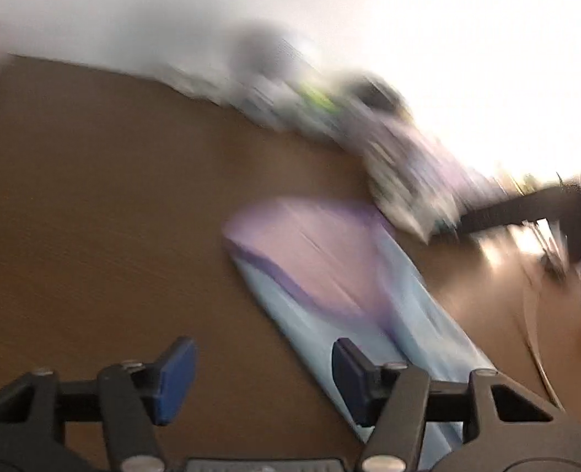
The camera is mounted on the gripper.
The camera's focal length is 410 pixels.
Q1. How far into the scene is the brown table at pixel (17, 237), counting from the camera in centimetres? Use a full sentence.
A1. From the lens, the brown table at pixel (17, 237) is about 24.0 cm away.

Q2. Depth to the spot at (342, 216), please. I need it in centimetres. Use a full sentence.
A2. From where the picture was taken, the spot at (342, 216) is about 41.8 cm away.

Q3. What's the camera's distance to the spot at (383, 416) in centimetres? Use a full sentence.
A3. The spot at (383, 416) is at a depth of 7.8 cm.

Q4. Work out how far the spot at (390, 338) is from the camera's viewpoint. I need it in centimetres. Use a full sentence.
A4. The distance between the lens and the spot at (390, 338) is 30.1 cm.

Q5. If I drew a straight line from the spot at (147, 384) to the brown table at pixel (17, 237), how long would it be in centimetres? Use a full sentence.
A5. The distance separating the spot at (147, 384) and the brown table at pixel (17, 237) is roughly 21.2 cm.

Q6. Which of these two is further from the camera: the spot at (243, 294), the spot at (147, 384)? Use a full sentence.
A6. Between the spot at (243, 294) and the spot at (147, 384), the one lying at greater depth is the spot at (243, 294).

